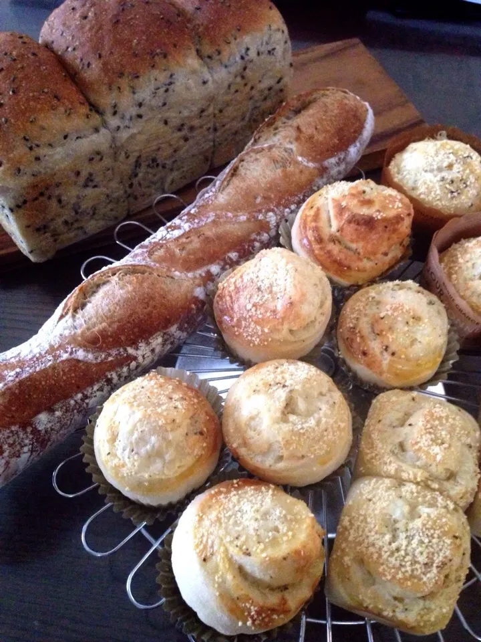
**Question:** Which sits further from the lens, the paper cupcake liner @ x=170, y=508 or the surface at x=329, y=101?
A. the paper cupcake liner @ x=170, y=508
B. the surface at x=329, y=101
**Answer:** B

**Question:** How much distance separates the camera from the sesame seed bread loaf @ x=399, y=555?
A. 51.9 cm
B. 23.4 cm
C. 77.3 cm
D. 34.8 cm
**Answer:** D

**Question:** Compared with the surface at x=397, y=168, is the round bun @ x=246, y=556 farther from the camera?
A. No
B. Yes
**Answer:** A

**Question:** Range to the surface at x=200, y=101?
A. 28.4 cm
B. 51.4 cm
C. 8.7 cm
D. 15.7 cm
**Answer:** B

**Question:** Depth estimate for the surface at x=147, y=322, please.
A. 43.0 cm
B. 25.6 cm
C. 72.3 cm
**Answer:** A

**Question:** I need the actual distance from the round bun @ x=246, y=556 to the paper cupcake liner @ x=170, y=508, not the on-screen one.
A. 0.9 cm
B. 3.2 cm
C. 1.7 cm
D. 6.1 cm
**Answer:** D

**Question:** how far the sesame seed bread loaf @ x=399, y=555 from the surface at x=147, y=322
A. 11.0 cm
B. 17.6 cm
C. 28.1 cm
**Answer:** B

